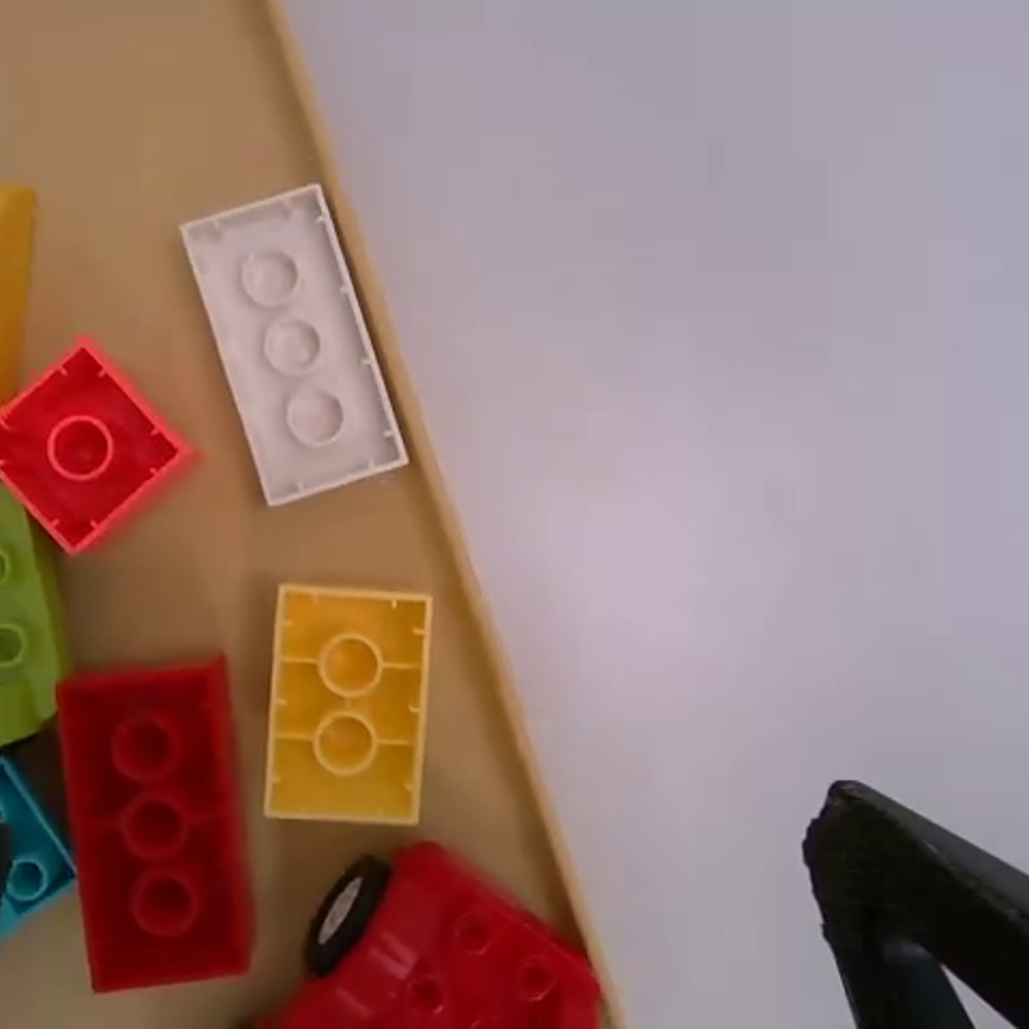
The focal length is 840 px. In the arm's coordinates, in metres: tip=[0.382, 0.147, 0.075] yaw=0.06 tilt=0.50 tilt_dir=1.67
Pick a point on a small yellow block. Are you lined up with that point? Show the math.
Small yellow block: at (350, 704)
Where the gripper would land: (411, 704)
Offset right in the image ≈ -0.013 m
Offset up in the image ≈ 0.000 m
Image right, in the arm's axes = (cos(yaw), sin(yaw)) = (cos(0.06), sin(0.06)) = (0.998, 0.060)
Image up, in the arm's axes = (-sin(yaw), cos(yaw)) = (-0.060, 0.998)
Move = offset right × image right + offset up × image up = -0.013 × (0.998, 0.060) + 0.000 × (-0.060, 0.998) = (-0.013, -0.001) m
Target = tip + move = (0.382, 0.147) + (-0.013, -0.001) = (0.369, 0.146) m
Distance to move = √((-0.013)² + (-0.001)²) = 0.013 m
Lined up (within 0.02 m)? 0.013 < 0.02, so yes
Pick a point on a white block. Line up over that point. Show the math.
White block: at (292, 346)
Where the gripper would land: (411, 704)
Offset right in the image ≈ -0.026 m
Offset up in the image ≈ 0.077 m
Image right, in the arm's axes = (cos(yaw), sin(yaw)) = (cos(0.06), sin(0.06)) = (0.998, 0.060)
Image up, in the arm's axes = (-sin(yaw), cos(yaw)) = (-0.060, 0.998)
Move = offset right × image right + offset up × image up = -0.026 × (0.998, 0.060) + 0.077 × (-0.060, 0.998) = (-0.031, 0.075) m
Target = tip + move = (0.382, 0.147) + (-0.031, 0.075) = (0.351, 0.222) m
Distance to move = √((-0.031)² + 0.075²) = 0.081 m
Lined up to begin with (within 0.02 m)? 0.081 ≥ 0.02, so no
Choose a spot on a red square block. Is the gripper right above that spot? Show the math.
Red square block: at (84, 449)
Where the gripper would land: (411, 704)
Offset right in the image ≈ -0.067 m
Offset up in the image ≈ 0.052 m
Image right, in the arm's axes = (cos(yaw), sin(yaw)) = (cos(0.06), sin(0.06)) = (0.998, 0.060)
Image up, in the arm's axes = (-sin(yaw), cos(yaw)) = (-0.060, 0.998)
Move = offset right × image right + offset up × image up = -0.067 × (0.998, 0.060) + 0.052 × (-0.060, 0.998) = (-0.070, 0.048) m
Target = tip + move = (0.382, 0.147) + (-0.070, 0.048) = (0.312, 0.195) m
Distance to move = √((-0.070)² + 0.048²) = 0.085 m
Lined up (within 0.02 m)? 0.085 ≥ 0.02, so no
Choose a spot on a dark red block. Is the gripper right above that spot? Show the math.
Dark red block: at (157, 819)
Where the gripper would land: (411, 704)
Offset right in the image ≈ -0.053 m
Offset up in the image ≈ -0.024 m
Image right, in the arm's axes = (cos(yaw), sin(yaw)) = (cos(0.06), sin(0.06)) = (0.998, 0.060)
Image up, in the arm's axes = (-sin(yaw), cos(yaw)) = (-0.060, 0.998)
Move = offset right × image right + offset up × image up = -0.053 × (0.998, 0.060) + (-0.024) × (-0.060, 0.998) = (-0.051, -0.027) m
Target = tip + move = (0.382, 0.147) + (-0.051, -0.027) = (0.331, 0.120) m
Distance to move = √((-0.051)² + (-0.027)²) = 0.058 m
Lined up (within 0.02 m)? 0.058 ≥ 0.02, so no
